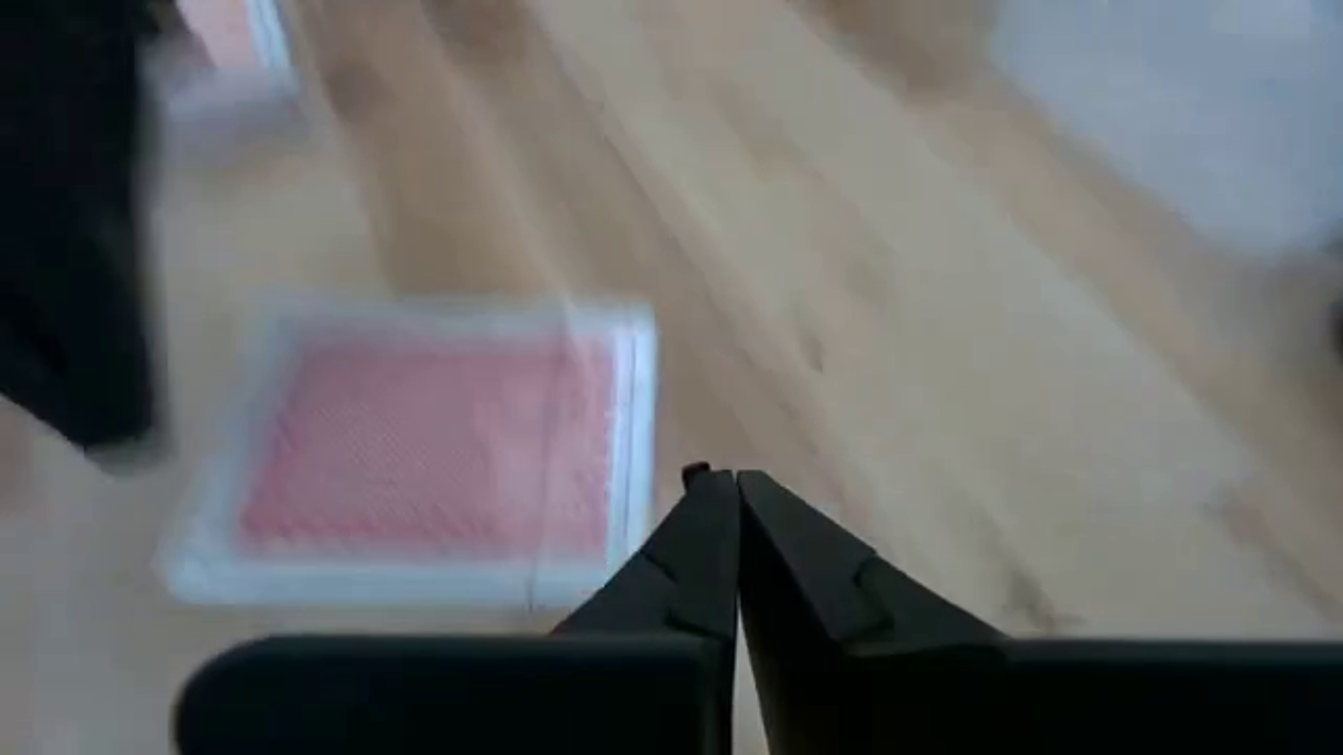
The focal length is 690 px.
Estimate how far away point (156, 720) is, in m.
0.13
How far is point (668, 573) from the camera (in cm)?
7.0
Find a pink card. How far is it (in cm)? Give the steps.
Pixel: (427, 475)
Endpoints: (223, 450), (651, 458)
Size in the image = sqrt((651 - 223)^2 + (458 - 450)^2) = 428 px
Physical size: about 10.1 cm
Distance = focal length * physical size / size in the image = 690 * 10.1 / 428 = 16.3 cm
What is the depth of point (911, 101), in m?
0.23
